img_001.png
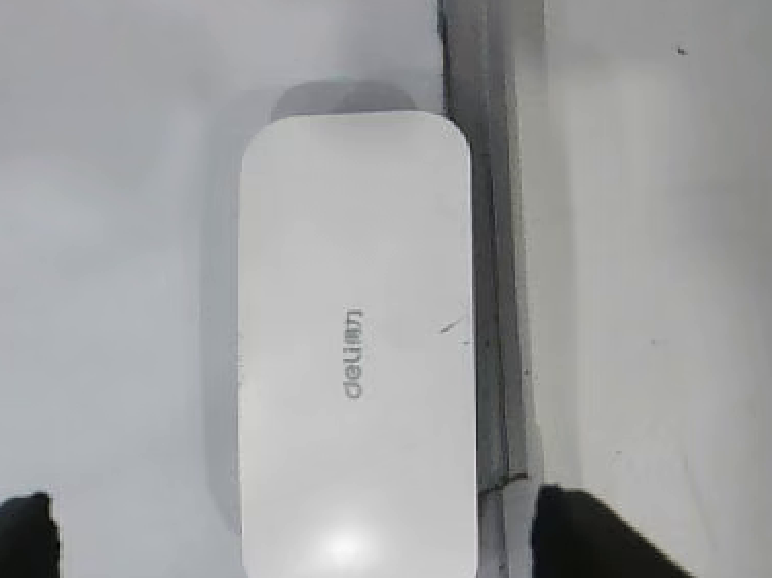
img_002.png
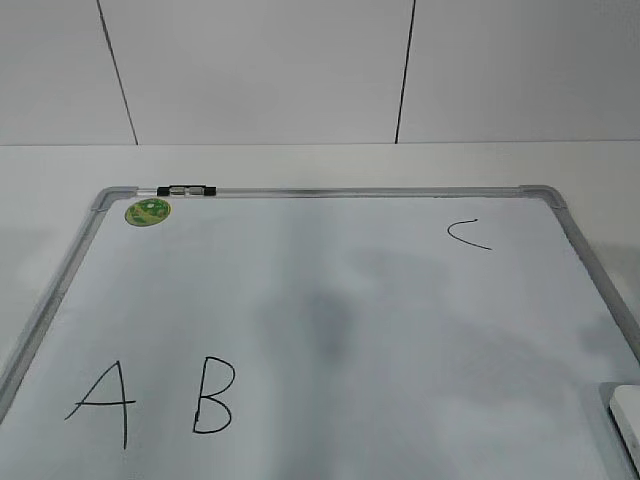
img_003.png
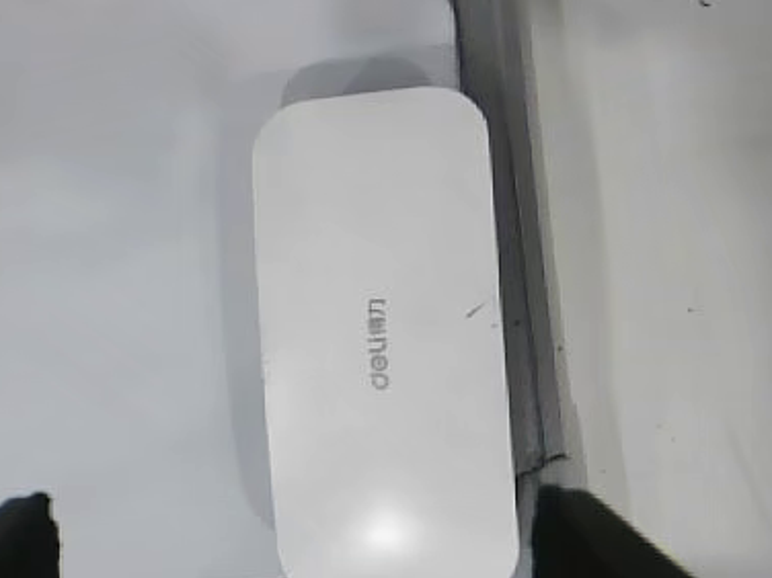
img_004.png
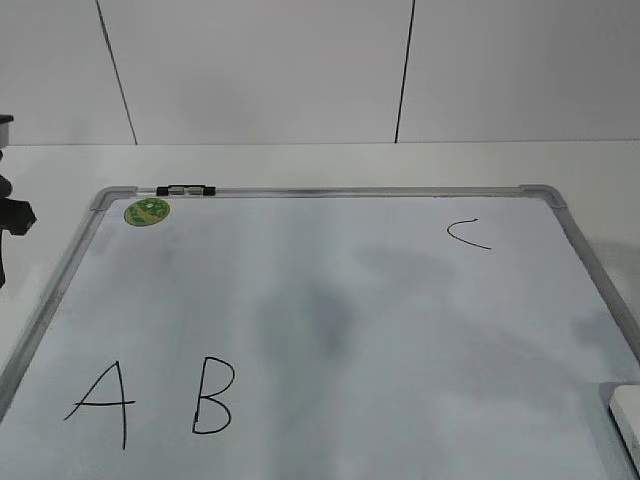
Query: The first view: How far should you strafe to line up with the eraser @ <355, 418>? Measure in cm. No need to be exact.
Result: Right by 2 cm.
